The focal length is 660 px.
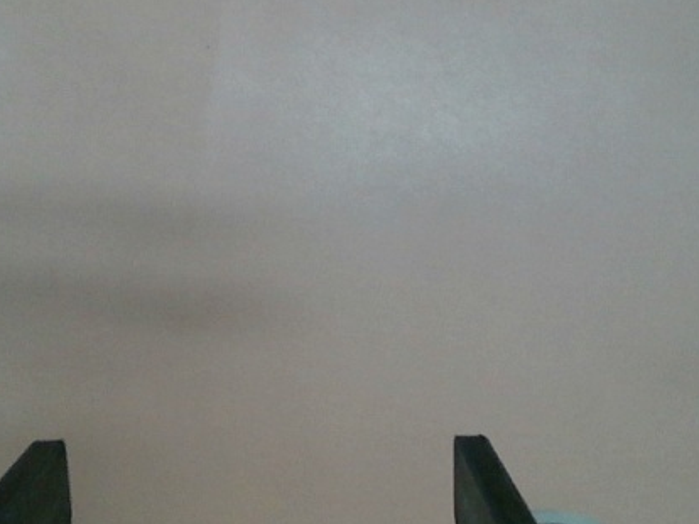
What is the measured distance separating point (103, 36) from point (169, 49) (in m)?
0.060

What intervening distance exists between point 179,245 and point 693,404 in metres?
0.514

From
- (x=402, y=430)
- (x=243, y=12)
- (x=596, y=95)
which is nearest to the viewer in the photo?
(x=243, y=12)

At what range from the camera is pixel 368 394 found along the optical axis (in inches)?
24.94

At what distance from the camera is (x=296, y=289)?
0.610 meters

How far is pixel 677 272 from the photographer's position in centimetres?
63.8

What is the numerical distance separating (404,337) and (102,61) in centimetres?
37.5

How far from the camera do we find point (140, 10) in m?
0.555

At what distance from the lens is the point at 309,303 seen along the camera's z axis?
2.014 ft

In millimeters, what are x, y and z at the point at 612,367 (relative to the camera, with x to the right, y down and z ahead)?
(249, 100, 649)

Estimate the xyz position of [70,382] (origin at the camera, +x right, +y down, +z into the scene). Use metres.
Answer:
(-0.262, 0.113, 0.605)

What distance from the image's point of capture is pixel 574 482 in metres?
0.664

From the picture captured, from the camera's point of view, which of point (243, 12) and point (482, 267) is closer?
point (243, 12)

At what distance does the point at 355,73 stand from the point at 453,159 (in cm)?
11.9

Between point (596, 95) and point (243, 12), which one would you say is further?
point (596, 95)

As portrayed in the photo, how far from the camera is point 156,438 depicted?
2.041 feet

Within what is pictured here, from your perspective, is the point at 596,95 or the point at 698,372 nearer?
the point at 596,95

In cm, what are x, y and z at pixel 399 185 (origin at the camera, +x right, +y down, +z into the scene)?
(4.5, -7.1, 60.2)

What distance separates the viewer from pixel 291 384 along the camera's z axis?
62.5 centimetres

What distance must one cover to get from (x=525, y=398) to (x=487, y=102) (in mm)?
282

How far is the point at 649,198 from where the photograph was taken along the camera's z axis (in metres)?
0.624

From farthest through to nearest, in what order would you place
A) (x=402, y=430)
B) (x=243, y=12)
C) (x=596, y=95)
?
(x=402, y=430)
(x=596, y=95)
(x=243, y=12)

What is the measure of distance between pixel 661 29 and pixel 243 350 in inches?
19.07
